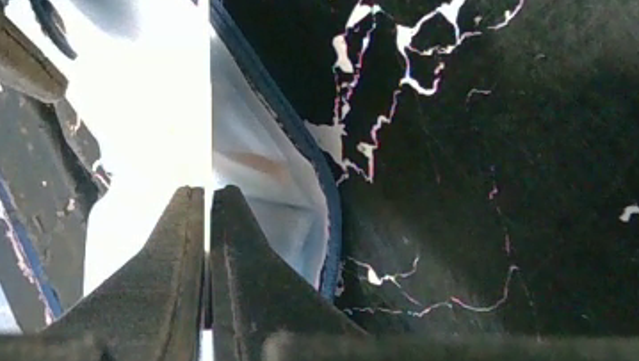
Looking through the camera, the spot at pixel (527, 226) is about 139 millimetres away.
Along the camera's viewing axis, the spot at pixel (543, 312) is 142 millimetres out.
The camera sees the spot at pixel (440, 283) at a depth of 158 millimetres.
